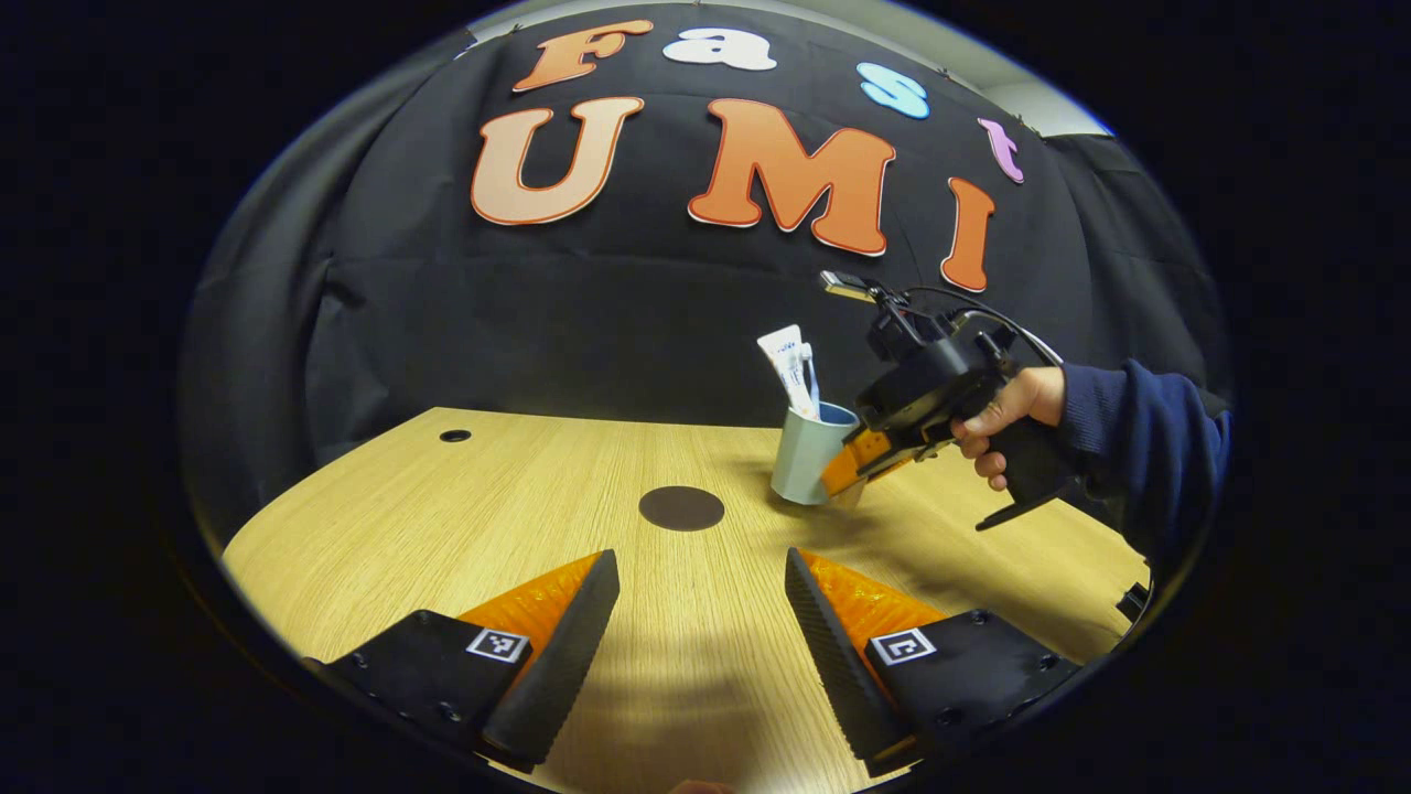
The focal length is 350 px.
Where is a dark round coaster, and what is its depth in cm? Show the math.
Pixel: (684, 508)
Edge pixels: (639, 508), (723, 508)
Apparent size = 723 - 639 = 84 px
Actual size ~ 9.4 cm
Depth = focal length * actual size / apparent size = 350 * 9.4 / 84 = 39.2 cm
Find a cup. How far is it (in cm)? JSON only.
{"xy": [810, 442], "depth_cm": 33.7}
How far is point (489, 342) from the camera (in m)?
0.54
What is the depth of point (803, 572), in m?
0.12
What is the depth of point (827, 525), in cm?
35.7
